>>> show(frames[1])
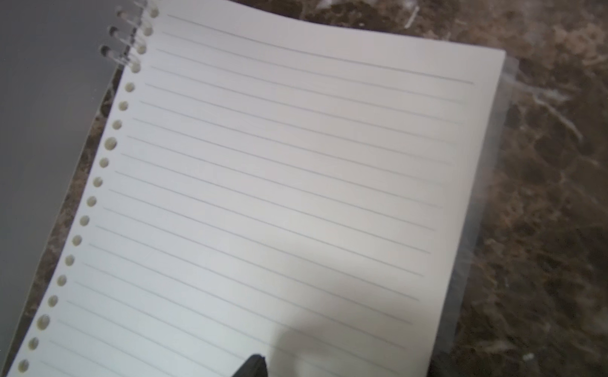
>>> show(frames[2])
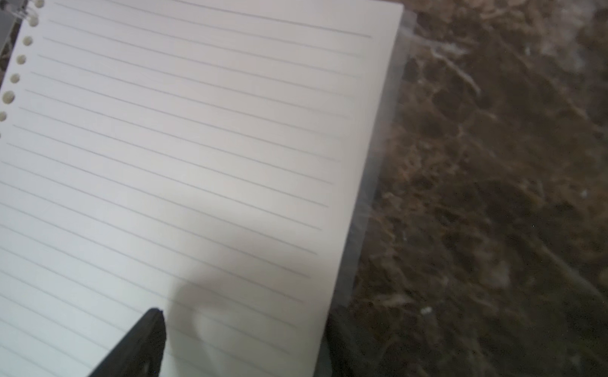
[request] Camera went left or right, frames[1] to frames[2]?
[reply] Right
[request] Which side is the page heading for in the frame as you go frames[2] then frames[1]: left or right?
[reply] Right
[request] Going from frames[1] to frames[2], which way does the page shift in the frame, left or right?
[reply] Left
